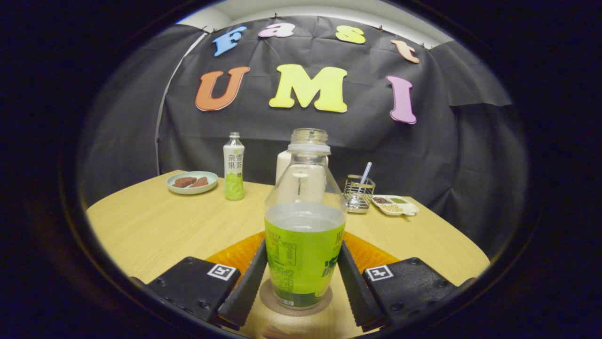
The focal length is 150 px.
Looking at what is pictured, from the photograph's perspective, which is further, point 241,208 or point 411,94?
point 411,94

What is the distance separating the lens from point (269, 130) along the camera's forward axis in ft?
1.981

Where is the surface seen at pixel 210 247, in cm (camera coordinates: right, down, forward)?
(-17.0, 15.4, 19.8)

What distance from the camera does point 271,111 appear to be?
1.939 ft

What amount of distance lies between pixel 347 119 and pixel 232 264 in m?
0.647

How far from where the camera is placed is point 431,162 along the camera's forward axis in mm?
573

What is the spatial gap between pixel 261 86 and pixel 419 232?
0.876m

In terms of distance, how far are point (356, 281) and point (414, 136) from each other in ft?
2.472

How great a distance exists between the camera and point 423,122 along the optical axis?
1.784ft

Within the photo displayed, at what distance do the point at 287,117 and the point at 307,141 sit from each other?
0.545 meters

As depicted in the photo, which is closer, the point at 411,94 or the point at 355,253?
the point at 355,253

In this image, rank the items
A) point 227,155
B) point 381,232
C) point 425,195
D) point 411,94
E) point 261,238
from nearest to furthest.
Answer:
1. point 261,238
2. point 381,232
3. point 227,155
4. point 411,94
5. point 425,195

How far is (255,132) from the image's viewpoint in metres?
0.605

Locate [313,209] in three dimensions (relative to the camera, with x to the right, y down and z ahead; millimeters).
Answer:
(6, 29, 99)

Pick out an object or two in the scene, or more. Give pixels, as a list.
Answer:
- white cup (283, 165)
- wooden table (150, 225)
- round tan coaster (267, 301)
- wire basket (360, 192)

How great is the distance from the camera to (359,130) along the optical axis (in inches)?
23.16

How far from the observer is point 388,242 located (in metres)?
0.274

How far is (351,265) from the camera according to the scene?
0.267ft
